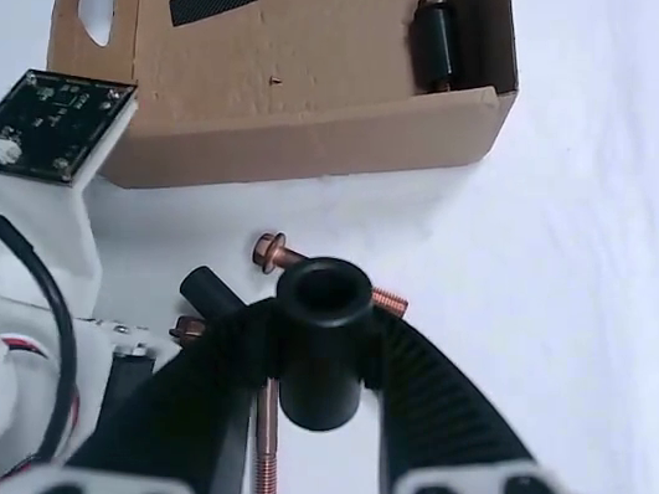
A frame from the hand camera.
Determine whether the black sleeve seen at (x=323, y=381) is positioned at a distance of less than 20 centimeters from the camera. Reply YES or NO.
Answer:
YES
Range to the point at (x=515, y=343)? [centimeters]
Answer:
24.4
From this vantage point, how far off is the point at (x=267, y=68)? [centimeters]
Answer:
29.7
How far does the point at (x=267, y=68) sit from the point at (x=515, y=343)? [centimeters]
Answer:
18.6
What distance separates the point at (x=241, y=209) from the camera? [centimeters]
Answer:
28.3
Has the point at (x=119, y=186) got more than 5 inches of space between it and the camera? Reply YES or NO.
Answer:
YES
